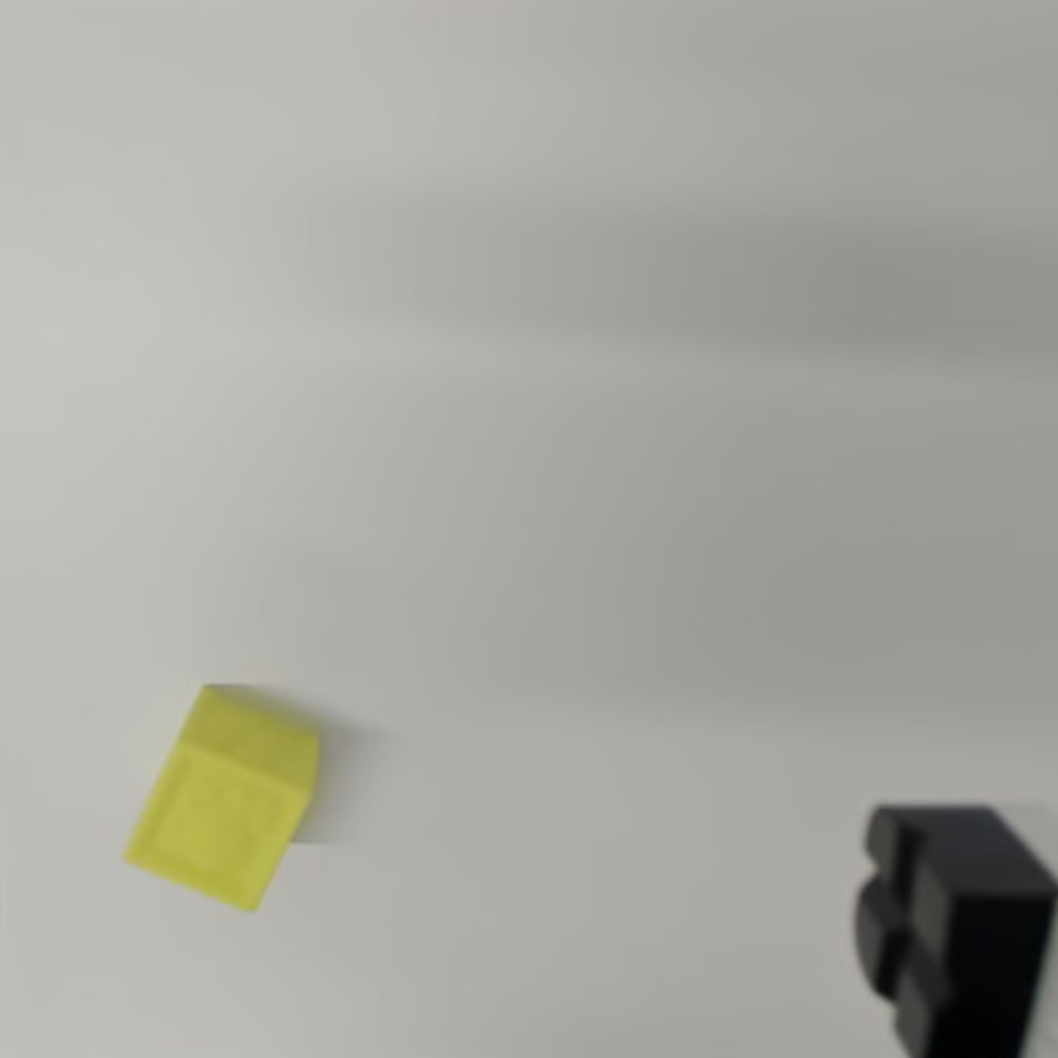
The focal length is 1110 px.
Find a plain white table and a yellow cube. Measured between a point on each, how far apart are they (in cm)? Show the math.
Plain white table: pixel (594, 397), depth: about 43.7 cm
Yellow cube: pixel (230, 796), depth: about 41.8 cm
Difference across the image: about 20.6 cm
Depth difference = 43.7 - 41.8 = 1.9 cm
Total distance = sqrt(difference across the image^2 + depth difference^2) = sqrt(20.6^2 + 1.9^2) = 20.7 cm
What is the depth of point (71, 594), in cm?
45.0
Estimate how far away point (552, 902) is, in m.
0.487
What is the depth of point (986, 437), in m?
0.445
